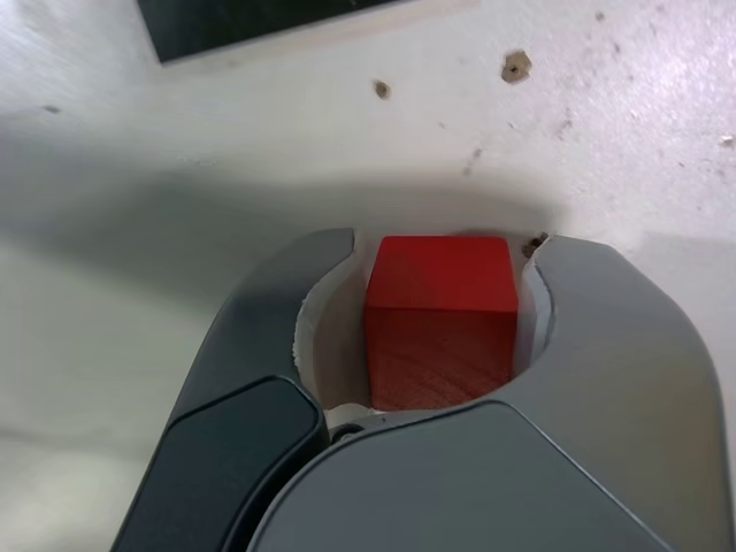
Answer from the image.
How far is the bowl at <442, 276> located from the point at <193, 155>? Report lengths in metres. I can't tell, because I don't see any bowl.
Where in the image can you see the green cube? I can't find the green cube in this picture.
what is distance of the point at <169, 293> to the camera
Report lengths in metres. The point at <169, 293> sits about 0.198 metres away.
